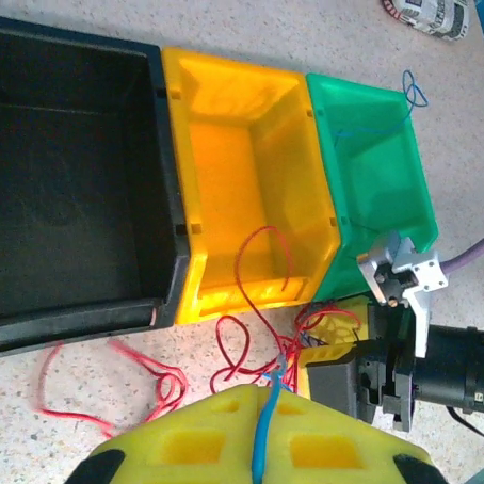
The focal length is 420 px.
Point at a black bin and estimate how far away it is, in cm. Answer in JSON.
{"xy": [67, 245], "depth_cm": 28.6}
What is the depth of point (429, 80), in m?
0.562
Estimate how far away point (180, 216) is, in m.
0.250
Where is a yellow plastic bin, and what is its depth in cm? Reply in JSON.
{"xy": [243, 127], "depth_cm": 37.6}
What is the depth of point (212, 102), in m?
0.335
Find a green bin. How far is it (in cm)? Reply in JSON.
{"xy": [369, 146], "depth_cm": 41.0}
